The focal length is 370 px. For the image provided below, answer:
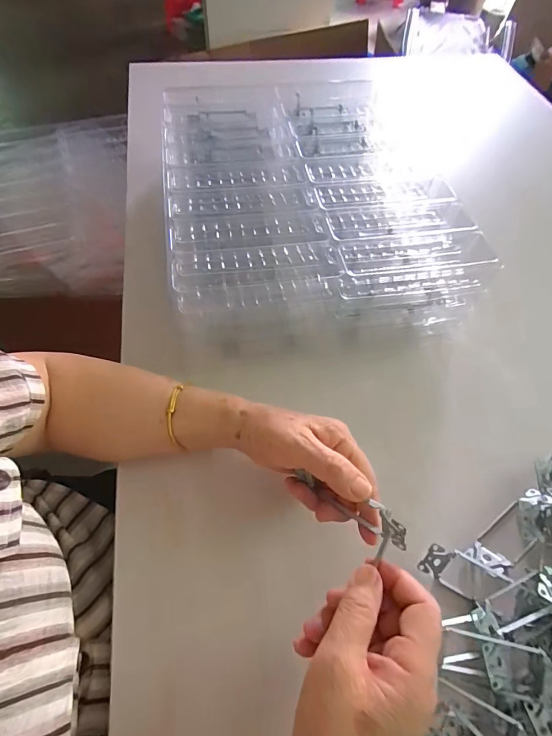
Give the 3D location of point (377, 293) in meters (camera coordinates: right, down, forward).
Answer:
(0.105, -0.077, 0.390)

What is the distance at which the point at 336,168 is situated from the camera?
501 millimetres

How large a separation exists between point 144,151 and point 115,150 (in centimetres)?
18.0

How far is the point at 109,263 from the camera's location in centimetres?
81.1

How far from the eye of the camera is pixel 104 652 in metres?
0.321

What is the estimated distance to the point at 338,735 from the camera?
0.202 metres

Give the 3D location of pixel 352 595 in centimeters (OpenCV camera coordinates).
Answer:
(5.1, 15.3, 25.1)

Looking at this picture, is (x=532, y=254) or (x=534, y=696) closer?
(x=534, y=696)

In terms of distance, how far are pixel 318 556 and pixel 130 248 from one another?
0.442m

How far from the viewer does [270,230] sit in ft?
1.420

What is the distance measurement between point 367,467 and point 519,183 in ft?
3.236

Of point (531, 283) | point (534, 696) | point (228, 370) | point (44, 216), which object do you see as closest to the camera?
point (534, 696)

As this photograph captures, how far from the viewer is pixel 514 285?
104.0 cm

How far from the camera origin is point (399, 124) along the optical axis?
100.5 centimetres

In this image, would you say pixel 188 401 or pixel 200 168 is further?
pixel 200 168

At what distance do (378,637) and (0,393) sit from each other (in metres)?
0.332

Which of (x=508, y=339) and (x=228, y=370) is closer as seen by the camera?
(x=228, y=370)

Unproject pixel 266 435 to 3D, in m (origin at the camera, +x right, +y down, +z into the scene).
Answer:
(-0.007, 0.055, 0.307)

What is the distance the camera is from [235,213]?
45.8cm

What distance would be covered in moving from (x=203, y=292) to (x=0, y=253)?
0.530 m

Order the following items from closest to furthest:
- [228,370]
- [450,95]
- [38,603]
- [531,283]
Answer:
[38,603]
[228,370]
[450,95]
[531,283]

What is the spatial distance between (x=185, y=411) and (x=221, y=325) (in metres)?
0.112

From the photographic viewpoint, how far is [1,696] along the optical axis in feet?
0.634
